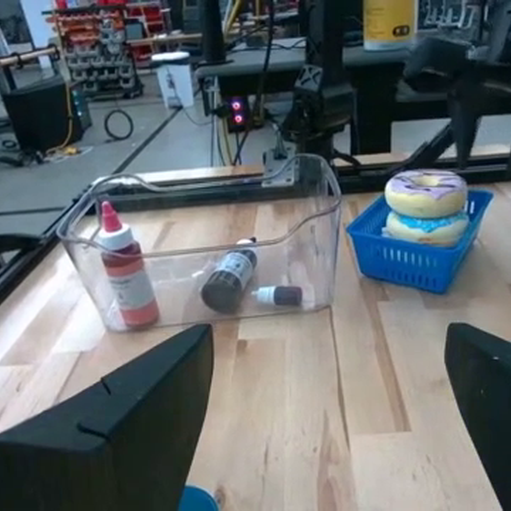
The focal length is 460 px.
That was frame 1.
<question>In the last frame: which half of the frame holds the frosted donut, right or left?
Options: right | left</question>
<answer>right</answer>
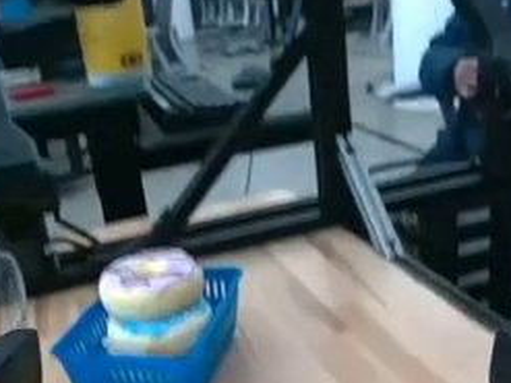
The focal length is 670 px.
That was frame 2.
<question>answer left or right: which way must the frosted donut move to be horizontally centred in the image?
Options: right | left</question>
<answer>right</answer>
